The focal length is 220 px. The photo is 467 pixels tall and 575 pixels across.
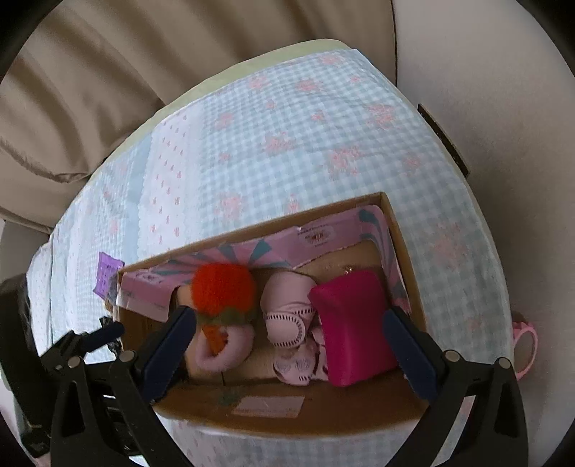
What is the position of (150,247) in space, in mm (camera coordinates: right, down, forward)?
(-246, 6, 336)

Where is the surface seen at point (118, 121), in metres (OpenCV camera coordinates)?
(-0.575, -0.413, 0.487)

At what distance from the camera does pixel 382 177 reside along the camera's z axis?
238 mm

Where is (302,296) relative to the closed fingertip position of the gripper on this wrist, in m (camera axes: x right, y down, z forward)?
(0.012, 0.015, 0.086)

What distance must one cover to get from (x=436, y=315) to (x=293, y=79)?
0.443 metres

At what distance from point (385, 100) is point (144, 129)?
0.638 m

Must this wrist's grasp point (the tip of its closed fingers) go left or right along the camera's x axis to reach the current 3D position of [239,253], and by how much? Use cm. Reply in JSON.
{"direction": "left", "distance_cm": 4.5}

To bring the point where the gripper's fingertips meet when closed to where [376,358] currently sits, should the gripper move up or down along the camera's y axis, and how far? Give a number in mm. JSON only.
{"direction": "down", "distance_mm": 58}

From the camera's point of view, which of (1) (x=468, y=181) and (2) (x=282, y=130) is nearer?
(2) (x=282, y=130)

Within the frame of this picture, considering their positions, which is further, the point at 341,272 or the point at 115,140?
the point at 115,140

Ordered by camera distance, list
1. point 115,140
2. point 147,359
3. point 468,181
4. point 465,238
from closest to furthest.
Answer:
point 147,359 < point 465,238 < point 468,181 < point 115,140

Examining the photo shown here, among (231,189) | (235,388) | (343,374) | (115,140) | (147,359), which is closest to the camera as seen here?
(147,359)

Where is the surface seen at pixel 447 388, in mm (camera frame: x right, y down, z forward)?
(52, 47, 46)

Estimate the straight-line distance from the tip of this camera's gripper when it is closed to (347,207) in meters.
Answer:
0.078

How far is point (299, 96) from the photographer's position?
0.319m

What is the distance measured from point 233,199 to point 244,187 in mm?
22

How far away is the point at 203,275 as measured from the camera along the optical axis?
0.692ft

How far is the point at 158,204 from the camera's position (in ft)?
1.170

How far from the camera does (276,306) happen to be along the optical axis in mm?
221

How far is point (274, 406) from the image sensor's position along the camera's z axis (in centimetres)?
15.5

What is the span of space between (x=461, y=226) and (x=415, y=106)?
48.7cm

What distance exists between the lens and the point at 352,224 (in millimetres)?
175

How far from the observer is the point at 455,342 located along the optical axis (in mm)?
164

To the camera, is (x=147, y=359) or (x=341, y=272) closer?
(x=147, y=359)

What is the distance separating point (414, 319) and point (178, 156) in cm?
45.4

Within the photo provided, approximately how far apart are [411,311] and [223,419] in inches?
6.83

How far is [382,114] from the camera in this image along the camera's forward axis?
0.857 ft
